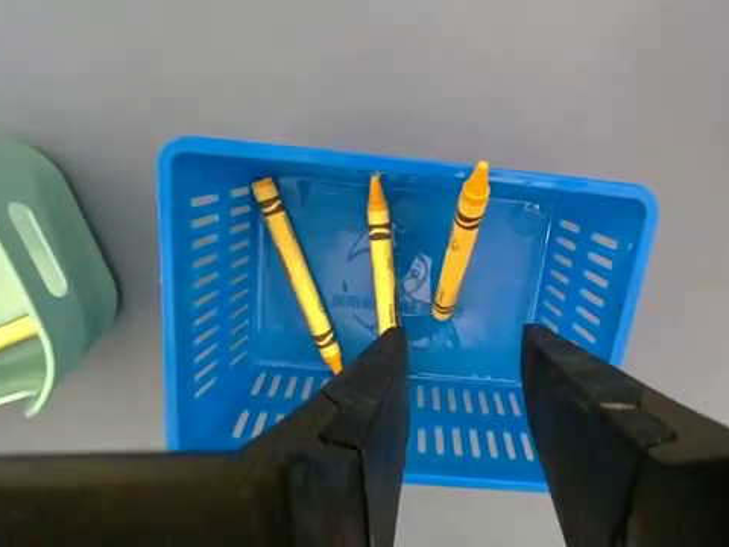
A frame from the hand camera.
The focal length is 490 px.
Along the gripper frame's vertical axis, how far is the pale green plastic bin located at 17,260 from where the gripper points?
Answer: Up by 6 mm
Are the gripper fingertips closer than 50 mm to the blue basket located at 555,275? Yes or no?
Answer: No
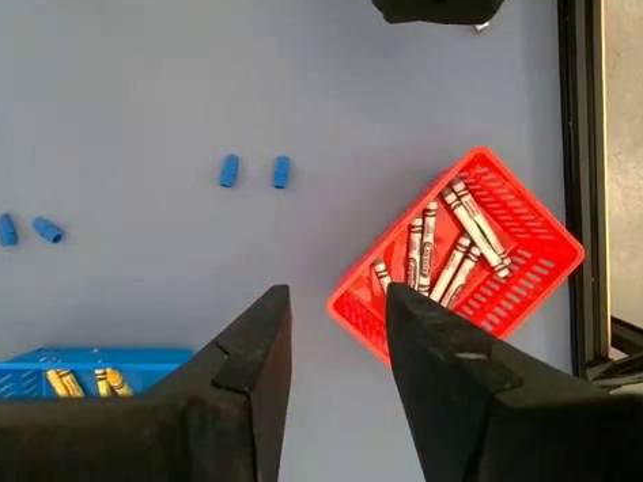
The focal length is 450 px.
Along the gripper frame's vertical axis, how far is the blue basket located at 11,379 from where the gripper points?
Answer: Down by 157 mm
Are the gripper fingertips closer than 400 mm to the red basket located at 496,300? Yes or no?
Answer: Yes
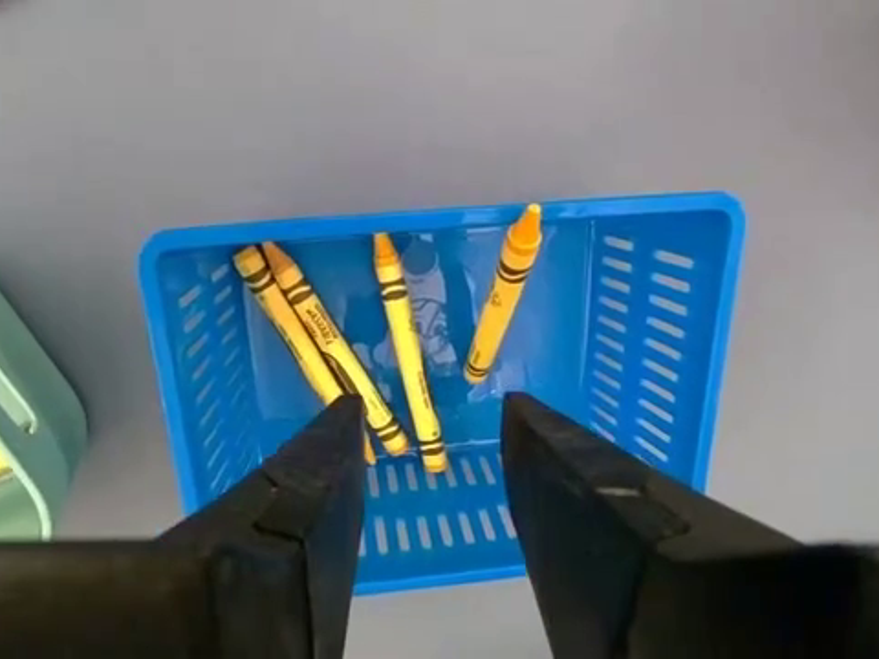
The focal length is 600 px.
Along the gripper frame's vertical axis, how far is the yellow crayon located at 522,240 from where the gripper points?
Answer: Up by 25 mm
Are the gripper fingertips closer than 190 mm to the blue basket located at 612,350? Yes or no?
Answer: Yes
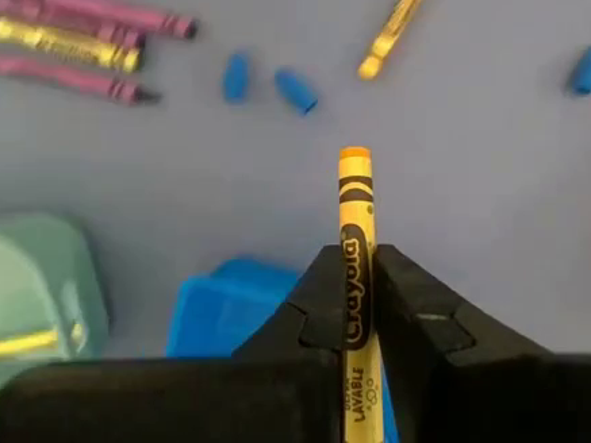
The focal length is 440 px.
Along the gripper frame's vertical axis, how far is the yellow crayon located at 364,408 from where the gripper points?
Answer: Down by 18 mm
Are the gripper fingertips closer than 40 mm to the blue basket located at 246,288? Yes or no?
Answer: No
